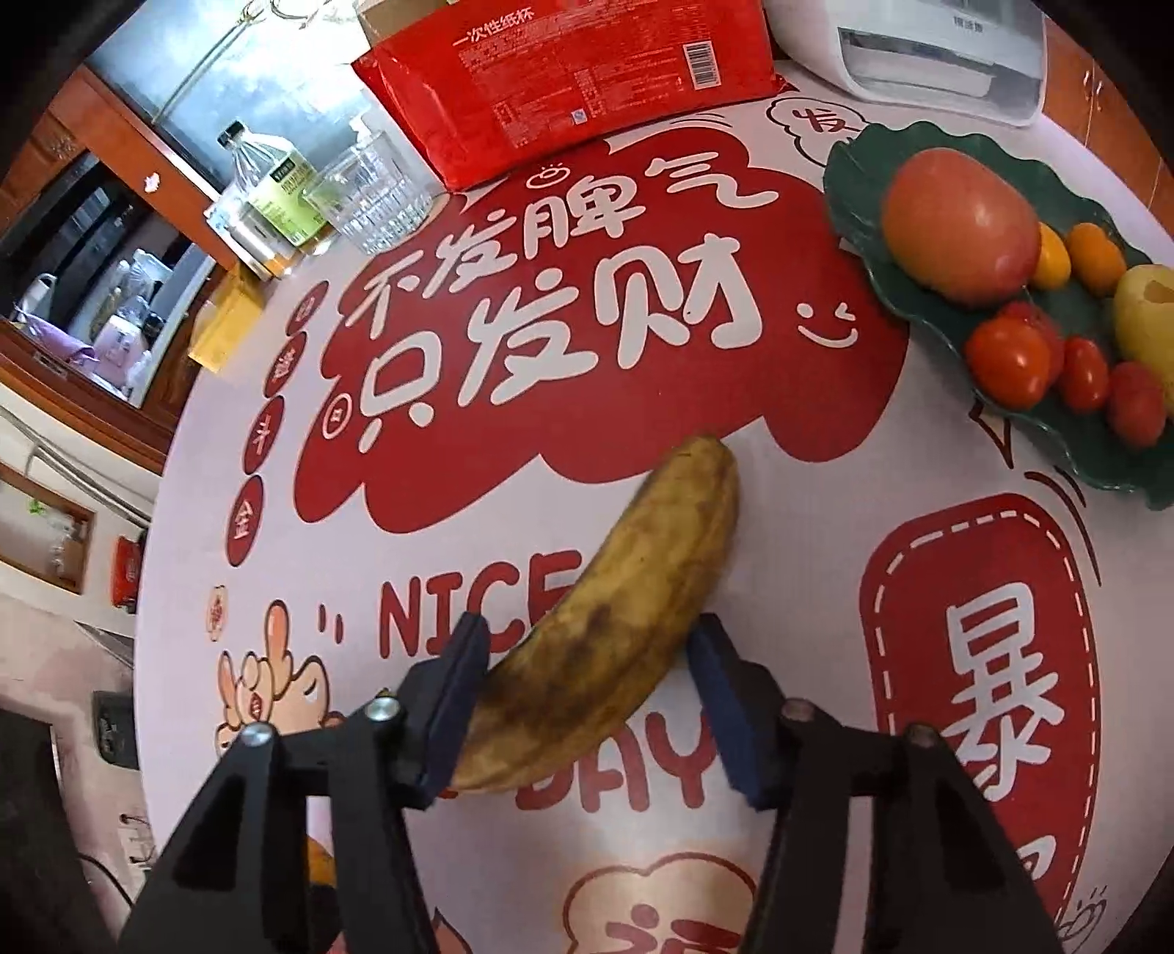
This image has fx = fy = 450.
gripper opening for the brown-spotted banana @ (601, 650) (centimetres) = 3.3
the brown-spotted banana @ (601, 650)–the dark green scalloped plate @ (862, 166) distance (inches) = 9.5
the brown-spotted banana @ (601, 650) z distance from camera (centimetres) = 10.2
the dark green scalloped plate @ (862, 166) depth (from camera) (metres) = 0.140
